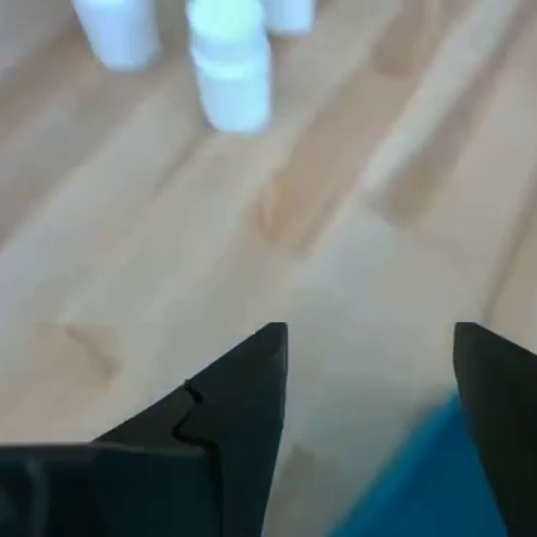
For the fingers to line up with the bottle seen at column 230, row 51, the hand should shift 61 millimeters to the left.
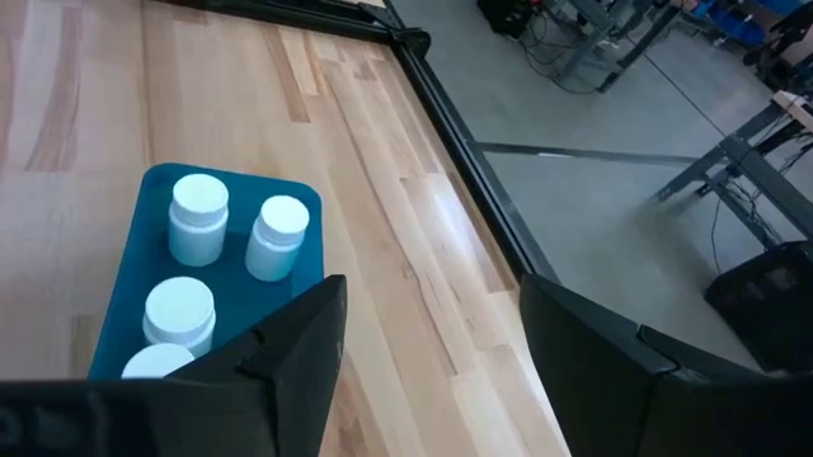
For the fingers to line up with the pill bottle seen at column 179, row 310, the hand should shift 140 millimeters to the left.
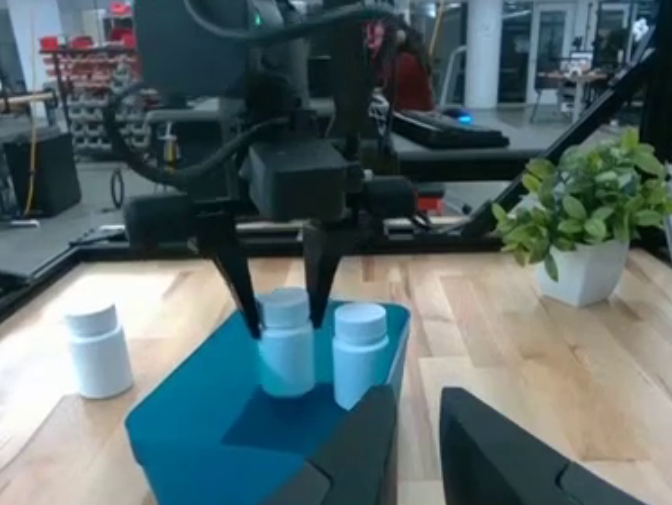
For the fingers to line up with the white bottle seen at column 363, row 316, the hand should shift 13 millimeters to the left.
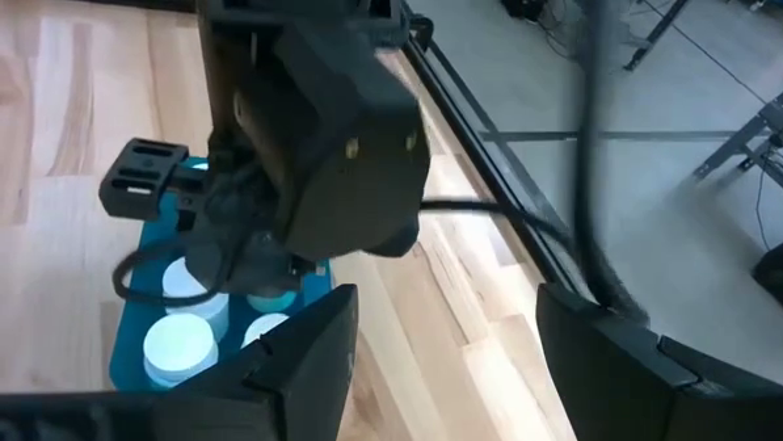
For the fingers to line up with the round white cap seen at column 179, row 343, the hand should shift 147 millimeters to the left.
